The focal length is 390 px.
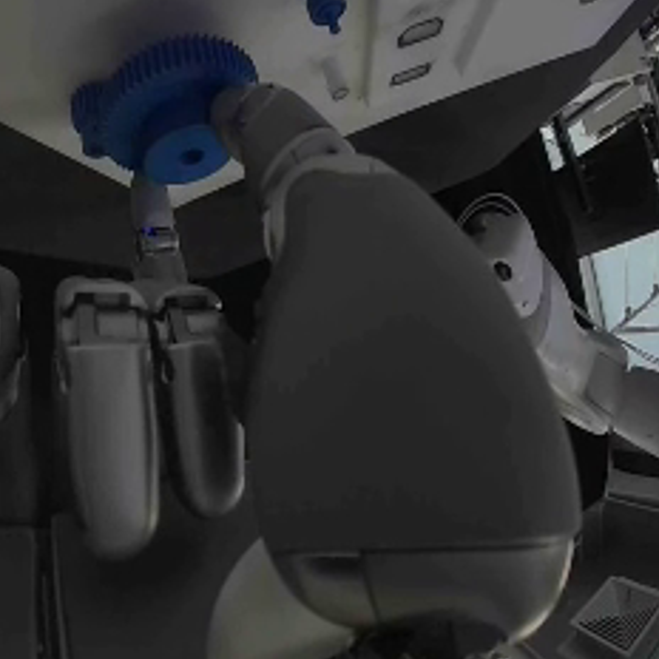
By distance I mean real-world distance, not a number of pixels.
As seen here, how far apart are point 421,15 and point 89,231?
0.906 ft

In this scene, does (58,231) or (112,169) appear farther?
(58,231)

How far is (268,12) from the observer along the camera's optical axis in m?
0.123

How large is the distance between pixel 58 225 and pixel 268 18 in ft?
0.703

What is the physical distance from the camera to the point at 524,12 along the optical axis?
172 mm

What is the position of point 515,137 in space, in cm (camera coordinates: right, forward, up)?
(27.3, 48.8, 20.3)

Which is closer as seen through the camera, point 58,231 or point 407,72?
point 407,72

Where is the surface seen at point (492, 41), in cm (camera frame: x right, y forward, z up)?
(10.6, 19.6, 13.3)

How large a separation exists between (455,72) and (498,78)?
62 millimetres

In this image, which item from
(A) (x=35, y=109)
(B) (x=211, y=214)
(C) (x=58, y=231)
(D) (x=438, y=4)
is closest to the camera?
(A) (x=35, y=109)

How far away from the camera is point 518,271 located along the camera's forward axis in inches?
12.05

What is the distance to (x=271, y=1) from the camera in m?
0.118

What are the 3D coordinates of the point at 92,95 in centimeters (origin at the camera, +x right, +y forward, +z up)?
(-8.9, 11.3, 7.0)

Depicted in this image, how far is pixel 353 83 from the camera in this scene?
19.9 centimetres

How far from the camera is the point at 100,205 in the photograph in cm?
23.3

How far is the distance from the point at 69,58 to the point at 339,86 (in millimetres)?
123

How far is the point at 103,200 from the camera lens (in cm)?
22.7

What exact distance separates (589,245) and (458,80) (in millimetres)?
1533

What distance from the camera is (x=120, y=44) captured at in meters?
0.104

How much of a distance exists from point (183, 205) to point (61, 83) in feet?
0.588

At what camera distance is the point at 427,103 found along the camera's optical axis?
0.275 meters

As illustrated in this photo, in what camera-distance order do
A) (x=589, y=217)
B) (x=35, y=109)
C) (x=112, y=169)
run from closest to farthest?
(x=35, y=109), (x=112, y=169), (x=589, y=217)
